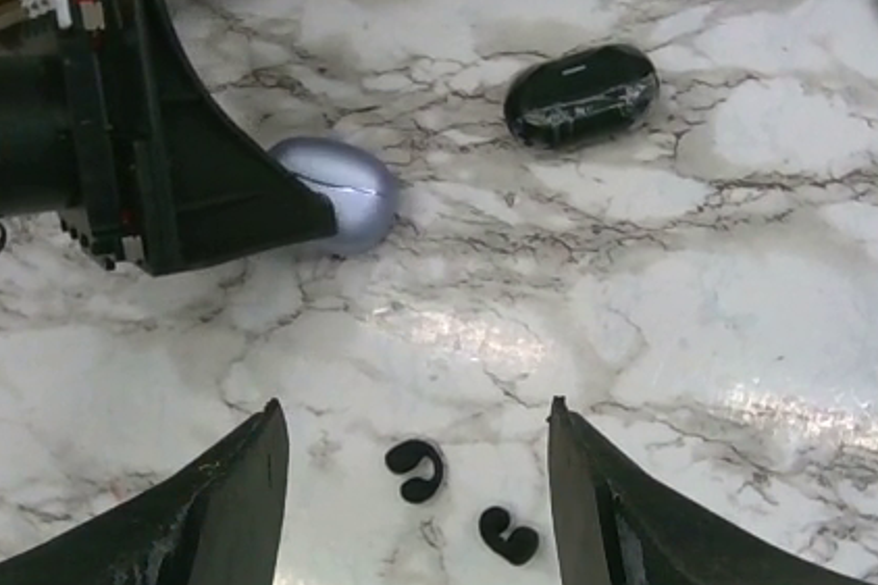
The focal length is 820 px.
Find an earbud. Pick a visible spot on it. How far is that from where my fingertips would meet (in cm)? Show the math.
Where the fingertips would meet: pixel (415, 433), depth ≈ 14.9 cm
Earbud: pixel (514, 544), depth ≈ 33.2 cm
Ahead = object depth - fingertip depth = 33.2 - 14.9 = 18.3 cm
Right of the fingertips ≈ 3.3 cm
Down from the fingertips ≈ 6.9 cm
Distance = sqrt(ahead^2 + right^2 + down^2) = sqrt(18.3^2 + 3.3^2 + 6.9^2) = 19.8 cm
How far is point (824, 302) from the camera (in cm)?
33.2
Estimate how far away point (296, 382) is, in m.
0.377
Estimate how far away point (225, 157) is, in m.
0.309
